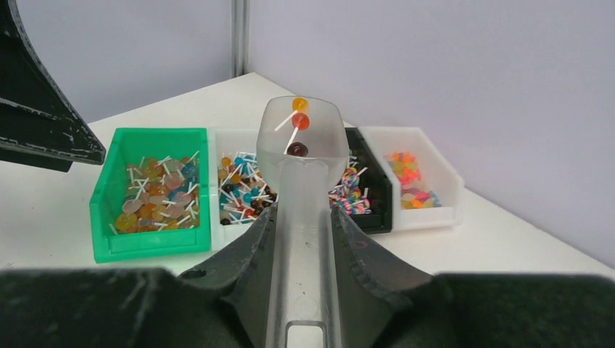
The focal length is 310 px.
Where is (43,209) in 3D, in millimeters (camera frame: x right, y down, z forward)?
(-340, 42, 399)

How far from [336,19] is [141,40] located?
1.239 feet

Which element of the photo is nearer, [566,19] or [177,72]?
[566,19]

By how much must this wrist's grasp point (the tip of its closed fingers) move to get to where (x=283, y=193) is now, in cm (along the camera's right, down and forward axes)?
(-1.0, -1.0, 0.3)

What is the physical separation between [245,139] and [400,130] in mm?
266

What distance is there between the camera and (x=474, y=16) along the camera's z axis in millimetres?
449

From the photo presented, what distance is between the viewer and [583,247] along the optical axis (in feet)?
1.633

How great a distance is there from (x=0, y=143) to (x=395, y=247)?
42.1cm

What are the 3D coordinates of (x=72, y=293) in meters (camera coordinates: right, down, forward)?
(-0.024, 0.012, 0.032)

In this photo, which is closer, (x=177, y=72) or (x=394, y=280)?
(x=394, y=280)

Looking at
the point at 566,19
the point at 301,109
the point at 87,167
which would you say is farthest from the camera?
the point at 87,167

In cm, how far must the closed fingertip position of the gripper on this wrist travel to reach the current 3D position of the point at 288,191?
1.4

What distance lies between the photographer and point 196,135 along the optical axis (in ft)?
1.470

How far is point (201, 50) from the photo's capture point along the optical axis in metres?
0.715

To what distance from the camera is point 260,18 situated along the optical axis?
70.6cm

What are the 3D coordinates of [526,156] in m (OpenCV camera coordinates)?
(0.346, -0.033, 0.491)

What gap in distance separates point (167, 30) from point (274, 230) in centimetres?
65.8

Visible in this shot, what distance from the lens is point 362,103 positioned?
64.2 centimetres

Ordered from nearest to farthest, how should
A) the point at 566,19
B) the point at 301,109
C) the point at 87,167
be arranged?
the point at 301,109 < the point at 566,19 < the point at 87,167

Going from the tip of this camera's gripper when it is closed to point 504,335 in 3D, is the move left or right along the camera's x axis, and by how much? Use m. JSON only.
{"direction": "right", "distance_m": 0.020}

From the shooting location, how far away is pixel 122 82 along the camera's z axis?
613 millimetres

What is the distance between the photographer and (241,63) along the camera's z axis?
79.8cm

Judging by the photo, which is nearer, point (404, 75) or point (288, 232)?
point (288, 232)

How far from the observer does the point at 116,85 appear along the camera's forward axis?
2.000ft

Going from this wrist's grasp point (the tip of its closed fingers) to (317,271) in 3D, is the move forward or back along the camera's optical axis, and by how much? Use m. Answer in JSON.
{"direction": "back", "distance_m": 0.029}

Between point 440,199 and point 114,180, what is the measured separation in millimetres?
457

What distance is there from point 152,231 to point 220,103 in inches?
14.22
